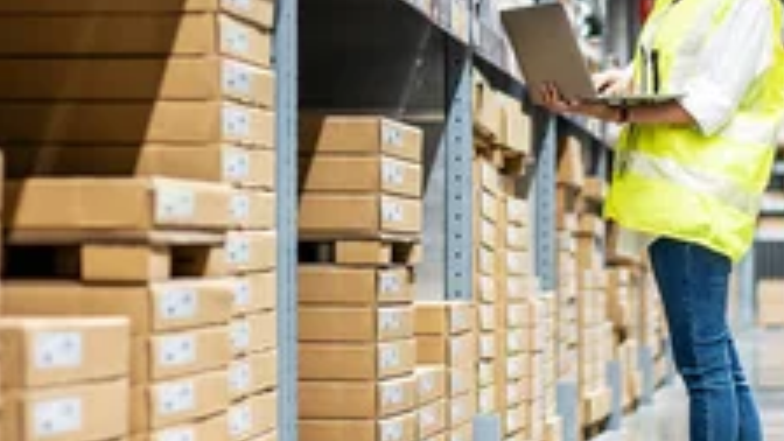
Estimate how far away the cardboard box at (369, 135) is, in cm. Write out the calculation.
Edge pixels: (299, 130), (423, 141)
True span ~ 26.2 cm
Span in the image = sqrt((423 - 299)**2 + (141 - 130)**2) = 124 px
Focal length ~ 3000 px
Distance from the camera = focal length * true span / span in the image = 3000 * 26.2 / 124 = 633.9 cm
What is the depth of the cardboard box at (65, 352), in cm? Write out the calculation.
Edge pixels: (0, 352), (131, 352)
True span ~ 15.8 cm
Span in the image = 131 - 0 = 131 px
Distance from the camera = focal length * true span / span in the image = 3000 * 15.8 / 131 = 361.8 cm
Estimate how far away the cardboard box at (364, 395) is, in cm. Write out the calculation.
Edge pixels: (298, 401), (416, 394)
True span ~ 24.8 cm
Span in the image = sqrt((416 - 298)**2 + (401 - 394)**2) = 118 px
Distance from the camera = focal length * true span / span in the image = 3000 * 24.8 / 118 = 630.5 cm
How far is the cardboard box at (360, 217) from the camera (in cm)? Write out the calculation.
Edge pixels: (298, 215), (422, 218)
True span ~ 25.9 cm
Span in the image = sqrt((422 - 298)**2 + (218 - 215)**2) = 124 px
Distance from the camera = focal length * true span / span in the image = 3000 * 25.9 / 124 = 626.6 cm
